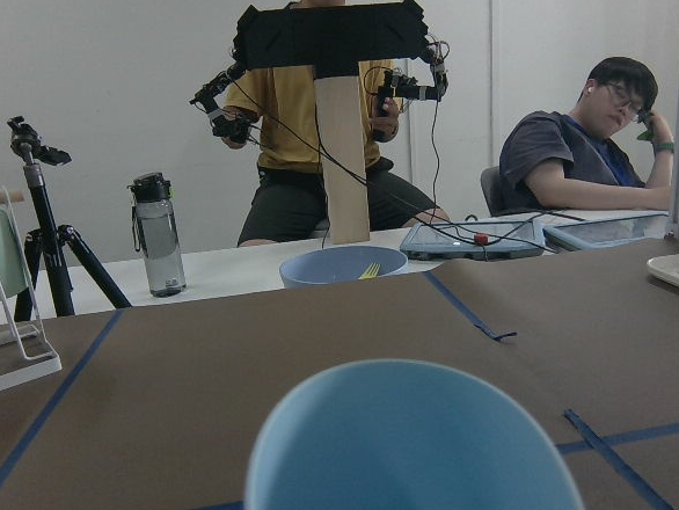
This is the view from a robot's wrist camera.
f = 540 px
(1) Which is farther out, point 86,44 or point 243,417?
1: point 243,417 2: point 86,44
Solution: 2: point 86,44
(2) How far would I have to move to get from point 243,417 to point 86,44 in a straight line?
1: 356 centimeters 2: 855 centimeters 3: 552 centimeters 4: 230 centimeters
Solution: 4: 230 centimeters
(3) Which one is closer up, point 540,59 or point 664,329?
1: point 664,329 2: point 540,59
Solution: 1: point 664,329
